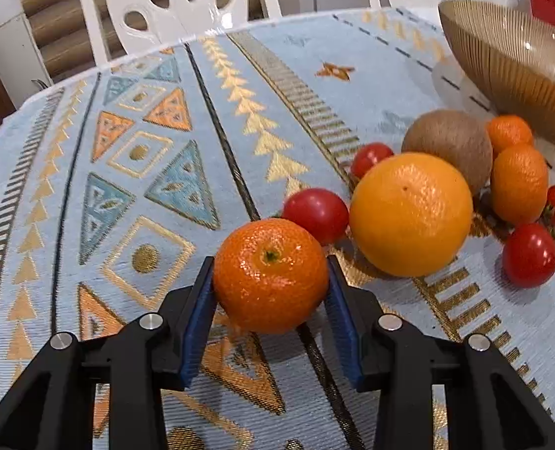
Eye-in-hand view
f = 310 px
range the surface at (400,322) to the counter @ (19,248) = 24 cm
depth to the surface at (71,93) = 31 cm
the kiwi @ (448,144) depth (from camera) = 13 cm
camera-to-counter @ (19,248) distance = 17 cm
camera-nearest of the ribbed amber bowl @ (518,89) and the surface at (34,120) = the ribbed amber bowl @ (518,89)
